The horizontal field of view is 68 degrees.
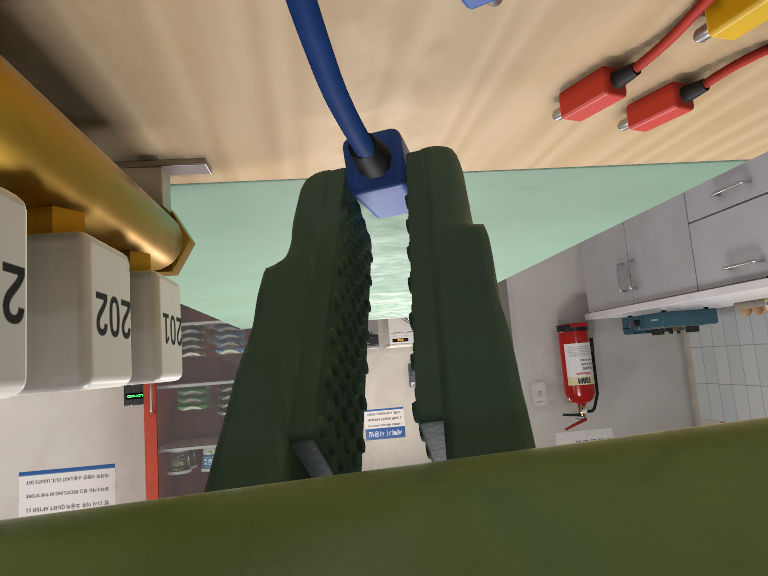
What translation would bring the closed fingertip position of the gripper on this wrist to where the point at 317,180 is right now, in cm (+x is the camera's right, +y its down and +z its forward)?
(-1.5, 0.8, -2.2)

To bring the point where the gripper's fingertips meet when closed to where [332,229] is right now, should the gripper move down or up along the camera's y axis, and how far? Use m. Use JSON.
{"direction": "down", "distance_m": 0.020}

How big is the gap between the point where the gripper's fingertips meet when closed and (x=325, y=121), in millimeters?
144

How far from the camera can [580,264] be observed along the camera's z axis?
117.98 inches

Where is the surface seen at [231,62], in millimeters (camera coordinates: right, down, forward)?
(-58, -85, 216)

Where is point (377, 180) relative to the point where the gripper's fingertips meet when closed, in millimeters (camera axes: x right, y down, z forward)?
(-2, 8, -23)

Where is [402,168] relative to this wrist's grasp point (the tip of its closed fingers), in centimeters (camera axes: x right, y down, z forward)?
(0.3, 0.6, -2.4)

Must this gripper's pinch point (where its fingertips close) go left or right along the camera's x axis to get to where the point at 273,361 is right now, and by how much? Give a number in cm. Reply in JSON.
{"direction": "left", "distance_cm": 1.7}

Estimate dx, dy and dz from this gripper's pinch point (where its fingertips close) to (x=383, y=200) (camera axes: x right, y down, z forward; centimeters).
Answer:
(-0.1, 1.1, -1.5)

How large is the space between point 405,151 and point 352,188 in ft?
0.05

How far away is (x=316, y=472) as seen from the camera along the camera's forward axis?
0.08 meters

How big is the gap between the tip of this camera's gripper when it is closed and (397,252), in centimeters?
48.1

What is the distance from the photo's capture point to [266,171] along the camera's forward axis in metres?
0.34

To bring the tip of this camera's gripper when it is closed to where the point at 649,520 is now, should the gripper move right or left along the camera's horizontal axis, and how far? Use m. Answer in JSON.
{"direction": "right", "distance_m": 0.018}

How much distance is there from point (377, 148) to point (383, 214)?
0.03 metres

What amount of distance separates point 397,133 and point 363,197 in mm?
15

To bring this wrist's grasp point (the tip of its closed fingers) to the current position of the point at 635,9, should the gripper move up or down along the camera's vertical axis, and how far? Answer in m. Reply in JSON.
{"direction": "up", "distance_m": 0.068}

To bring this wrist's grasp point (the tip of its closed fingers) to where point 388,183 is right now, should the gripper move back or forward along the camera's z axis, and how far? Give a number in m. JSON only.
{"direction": "back", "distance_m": 0.024}

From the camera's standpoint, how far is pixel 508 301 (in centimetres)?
292.4

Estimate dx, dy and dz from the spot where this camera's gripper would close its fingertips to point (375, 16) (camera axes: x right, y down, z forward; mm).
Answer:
(-4, -62, 51)
